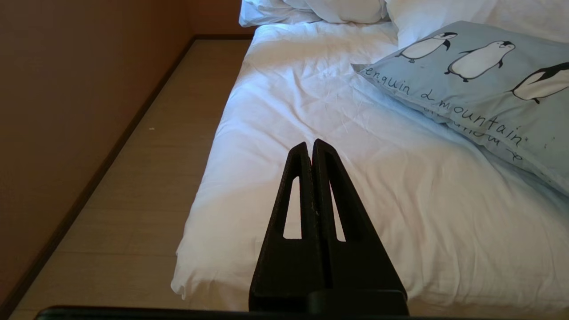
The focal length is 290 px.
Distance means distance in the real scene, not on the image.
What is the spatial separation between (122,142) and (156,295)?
34.31 inches

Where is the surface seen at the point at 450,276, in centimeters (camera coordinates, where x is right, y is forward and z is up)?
(24.2, 41.0, -16.6)

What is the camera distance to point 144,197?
1.26 metres

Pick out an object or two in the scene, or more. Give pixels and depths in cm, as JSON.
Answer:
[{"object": "pillow", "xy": [480, 84], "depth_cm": 52.0}]

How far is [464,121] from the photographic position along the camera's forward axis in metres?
0.53

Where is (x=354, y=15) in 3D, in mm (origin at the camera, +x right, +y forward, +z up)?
(257, 1030, 534)

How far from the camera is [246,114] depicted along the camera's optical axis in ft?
2.22

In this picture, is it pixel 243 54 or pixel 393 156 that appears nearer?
pixel 393 156

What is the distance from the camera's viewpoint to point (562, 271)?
1.323 feet

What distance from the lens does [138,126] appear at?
1622 millimetres

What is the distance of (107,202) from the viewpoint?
4.087 ft

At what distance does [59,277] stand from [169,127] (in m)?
0.86

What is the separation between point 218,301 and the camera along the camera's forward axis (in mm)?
462

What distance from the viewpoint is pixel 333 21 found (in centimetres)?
105.4

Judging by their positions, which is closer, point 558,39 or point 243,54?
point 558,39

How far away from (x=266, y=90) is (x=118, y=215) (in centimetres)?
89.9

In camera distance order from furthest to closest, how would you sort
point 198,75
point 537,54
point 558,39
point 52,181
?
point 198,75 > point 52,181 > point 558,39 > point 537,54

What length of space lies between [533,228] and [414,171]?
193 millimetres
